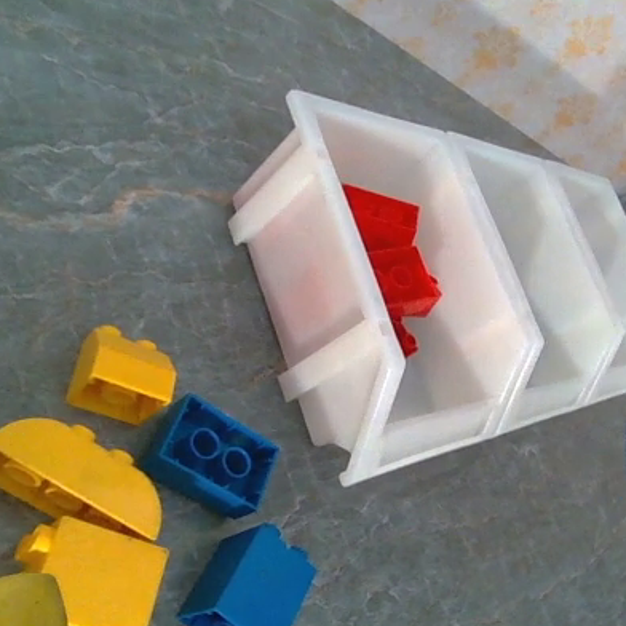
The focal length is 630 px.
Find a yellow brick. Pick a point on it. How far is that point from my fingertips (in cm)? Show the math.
Where the fingertips would meet: pixel (367, 602), depth: about 9.4 cm
Yellow brick: pixel (109, 572), depth: about 20.6 cm
Ahead = object depth - fingertip depth = 20.6 - 9.4 = 11.2 cm
Right of the fingertips: about -8.3 cm
Down from the fingertips: about 3.2 cm
Straight-line distance = sqrt(ahead^2 + right^2 + down^2) = sqrt(11.2^2 + (-8.3)^2 + 3.2^2) = 14.3 cm
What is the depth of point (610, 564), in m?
0.465
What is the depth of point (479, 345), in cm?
36.5
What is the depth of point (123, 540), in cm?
21.2
